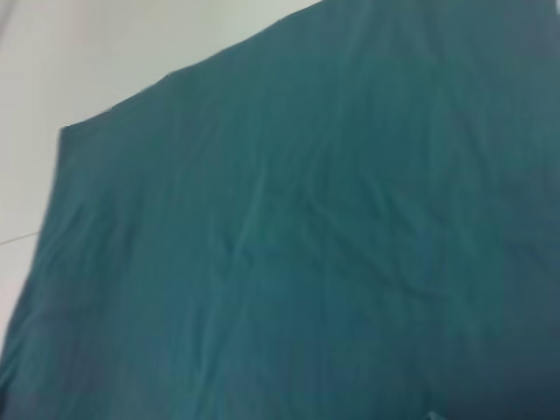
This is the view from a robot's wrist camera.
> camera to the spot at pixel (234,232) distance pls
[mm] Roughly is fine. Reply in plain English.
About 412 millimeters.
> 200 millimeters: is the spot at pixel (346,53) farther than that from the camera?
Yes
> Work out how far the spot at pixel (521,52) is from the spot at pixel (234,232). [mm] Roughly is fine. Reply in plain English.
I'd say 234 millimeters.
> Distance of the spot at pixel (85,330) relative to the spot at pixel (434,294)? [mm] Roughly is fine. Reply in plain English.
They're about 304 millimeters apart.
> From where the camera sits, does the spot at pixel (85,330) lie nearer than the spot at pixel (493,325)?
No
> Order the spot at pixel (521,52) and the spot at pixel (525,213) by distance to the camera: which is closest? Reply in plain English.
That's the spot at pixel (525,213).
> distance from camera to the spot at pixel (434,294)? [mm] Roughly is fine. Reply in plain English.
I'd say 301 millimeters.
> The spot at pixel (346,53) and the spot at pixel (493,325): distance? [mm] Roughly is fine. Reply in plain English.
Just about 251 millimeters.
